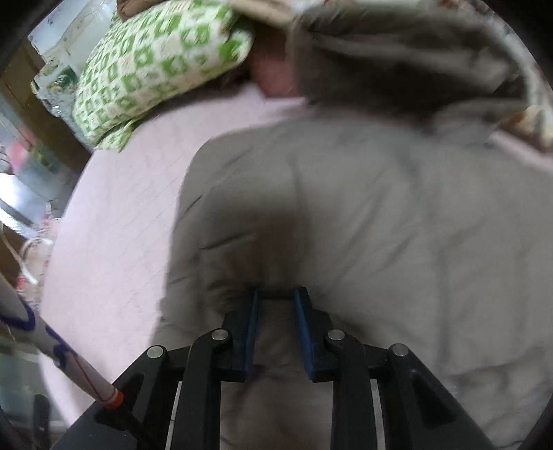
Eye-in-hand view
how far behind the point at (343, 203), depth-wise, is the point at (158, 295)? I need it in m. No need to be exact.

The gap is 0.06 metres.

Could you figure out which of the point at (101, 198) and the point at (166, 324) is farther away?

That would be the point at (101, 198).

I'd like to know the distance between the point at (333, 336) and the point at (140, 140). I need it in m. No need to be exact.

0.46 metres

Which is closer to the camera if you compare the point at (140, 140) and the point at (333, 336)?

Pretty sure it's the point at (333, 336).

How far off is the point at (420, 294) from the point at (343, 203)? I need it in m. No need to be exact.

Approximately 0.09 metres.

